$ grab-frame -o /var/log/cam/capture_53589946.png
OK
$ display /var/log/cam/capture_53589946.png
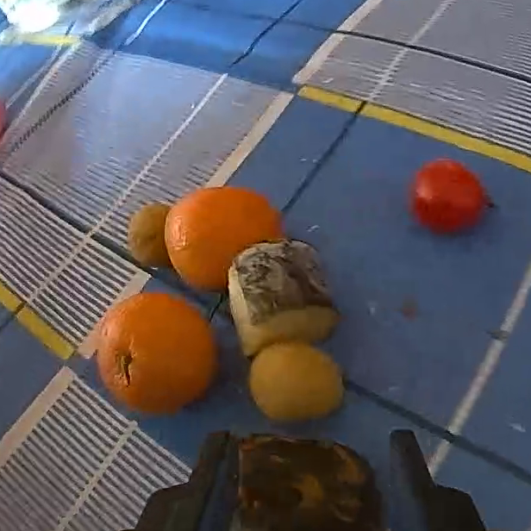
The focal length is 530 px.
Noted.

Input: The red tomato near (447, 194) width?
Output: 3 centimetres
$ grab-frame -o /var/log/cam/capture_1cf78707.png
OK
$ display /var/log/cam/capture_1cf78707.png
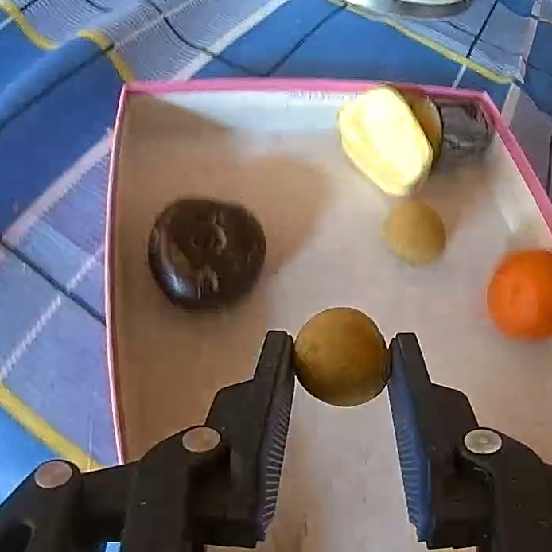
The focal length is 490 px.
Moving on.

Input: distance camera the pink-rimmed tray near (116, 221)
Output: 16 centimetres
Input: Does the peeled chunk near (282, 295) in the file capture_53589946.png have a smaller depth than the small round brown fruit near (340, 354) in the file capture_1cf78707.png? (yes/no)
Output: no
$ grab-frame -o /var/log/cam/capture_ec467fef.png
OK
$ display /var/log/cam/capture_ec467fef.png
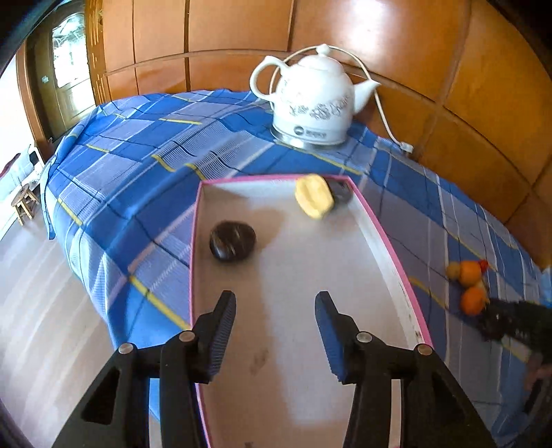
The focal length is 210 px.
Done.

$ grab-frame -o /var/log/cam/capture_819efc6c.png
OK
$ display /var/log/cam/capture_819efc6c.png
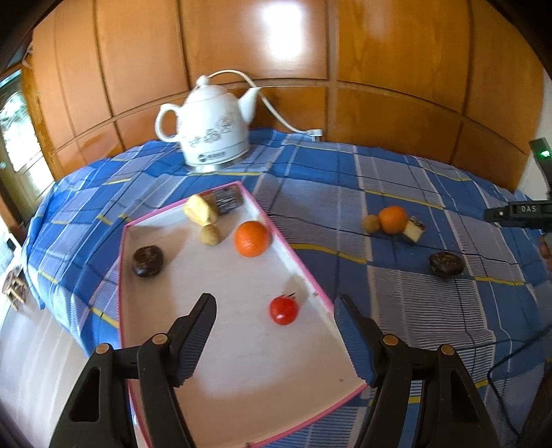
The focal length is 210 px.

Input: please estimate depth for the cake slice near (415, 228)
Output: 23 centimetres
